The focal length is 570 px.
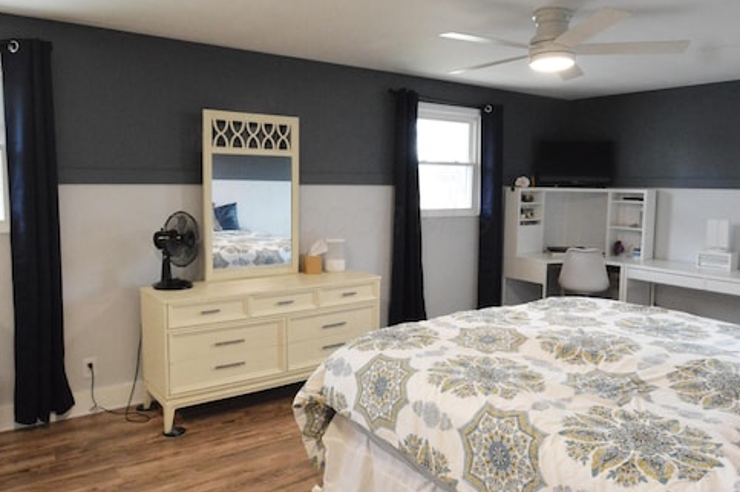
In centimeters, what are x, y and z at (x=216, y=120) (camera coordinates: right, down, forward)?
(-99, -82, 373)

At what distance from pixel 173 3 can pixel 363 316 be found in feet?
7.42

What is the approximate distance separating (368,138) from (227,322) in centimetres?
189

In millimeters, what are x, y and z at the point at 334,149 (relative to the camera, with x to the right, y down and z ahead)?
(-267, -741, 4357)

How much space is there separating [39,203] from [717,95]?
5043 millimetres

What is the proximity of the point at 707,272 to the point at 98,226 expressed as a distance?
4.44 meters

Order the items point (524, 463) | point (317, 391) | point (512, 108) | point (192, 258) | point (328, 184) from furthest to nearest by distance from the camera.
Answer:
point (512, 108) > point (328, 184) > point (192, 258) > point (317, 391) > point (524, 463)

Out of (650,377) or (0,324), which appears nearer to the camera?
(650,377)

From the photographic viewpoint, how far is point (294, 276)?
4.03 m

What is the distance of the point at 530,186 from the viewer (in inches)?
215

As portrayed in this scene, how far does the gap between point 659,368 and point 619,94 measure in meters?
3.88

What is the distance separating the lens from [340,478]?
2.52 m

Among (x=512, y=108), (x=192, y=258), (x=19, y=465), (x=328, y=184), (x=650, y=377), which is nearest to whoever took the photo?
(x=650, y=377)

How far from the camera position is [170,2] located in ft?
9.38

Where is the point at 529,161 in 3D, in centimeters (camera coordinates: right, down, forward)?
(159, -84, 559)

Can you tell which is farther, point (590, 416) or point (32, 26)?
point (32, 26)

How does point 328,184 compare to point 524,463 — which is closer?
point 524,463

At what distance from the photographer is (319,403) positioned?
2584mm

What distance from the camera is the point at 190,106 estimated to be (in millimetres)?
3727

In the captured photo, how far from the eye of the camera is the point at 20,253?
3.23m

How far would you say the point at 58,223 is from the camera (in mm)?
3323

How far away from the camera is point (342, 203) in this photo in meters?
4.44

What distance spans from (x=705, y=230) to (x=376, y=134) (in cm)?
292
